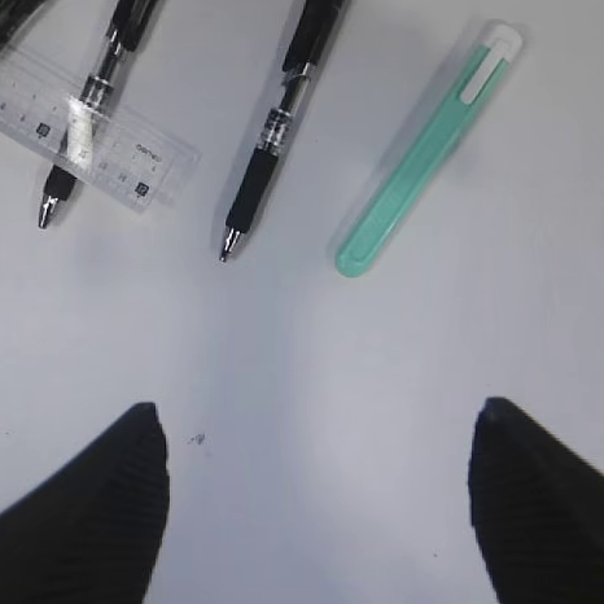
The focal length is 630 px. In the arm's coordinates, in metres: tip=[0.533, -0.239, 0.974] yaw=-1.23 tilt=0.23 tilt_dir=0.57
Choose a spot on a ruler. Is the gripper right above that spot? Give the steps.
Ruler: at (20, 95)
Where the gripper would land: (326, 261)
Offset right in the image ≈ -0.138 m
Offset up in the image ≈ 0.074 m
Image right, in the arm's axes = (cos(yaw), sin(yaw)) = (cos(-1.23), sin(-1.23)) = (0.334, -0.942)
Image up, in the arm's axes = (-sin(yaw), cos(yaw)) = (0.942, 0.334)
Move = offset right · image right + offset up · image up = -0.138 · (0.334, -0.942) + 0.074 · (0.942, 0.334) = (0.024, 0.155) m
Target = tip + move = (0.533, -0.239) + (0.024, 0.155) = (0.557, -0.084) m
Length of the move = √(0.024² + 0.155²) = 0.157 m
Lined up (within 0.02 m)? 0.157 ≥ 0.02, so no
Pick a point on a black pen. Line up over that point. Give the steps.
Black pen: at (310, 34)
Where the gripper would land: (326, 261)
Offset right in the image ≈ -0.008 m
Offset up in the image ≈ 0.099 m
Image right, in the arm's axes = (cos(yaw), sin(yaw)) = (cos(-1.23), sin(-1.23)) = (0.334, -0.942)
Image up, in the arm's axes = (-sin(yaw), cos(yaw)) = (0.942, 0.334)
Move = offset right · image right + offset up · image up = -0.008 · (0.334, -0.942) + 0.099 · (0.942, 0.334) = (0.091, 0.041) m
Target = tip + move = (0.533, -0.239) + (0.091, 0.041) = (0.624, -0.198) m
Length of the move = √(0.091² + 0.041²) = 0.100 m
Lined up before the move (within 0.02 m)? 0.100 ≥ 0.02, so no
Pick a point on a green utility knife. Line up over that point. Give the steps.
Green utility knife: at (500, 44)
Where the gripper would land: (326, 261)
Offset right in the image ≈ 0.074 m
Offset up in the image ≈ 0.095 m
Image right, in the arm's axes = (cos(yaw), sin(yaw)) = (cos(-1.23), sin(-1.23)) = (0.334, -0.942)
Image up, in the arm's axes = (-sin(yaw), cos(yaw)) = (0.942, 0.334)
Move = offset right · image right + offset up · image up = 0.074 · (0.334, -0.942) + 0.095 · (0.942, 0.334) = (0.114, -0.038) m
Target = tip + move = (0.533, -0.239) + (0.114, -0.038) = (0.647, -0.277) m
Length of the move = √(0.114² + (-0.038)²) = 0.120 m
Lined up before the move (within 0.02 m)? 0.120 ≥ 0.02, so no
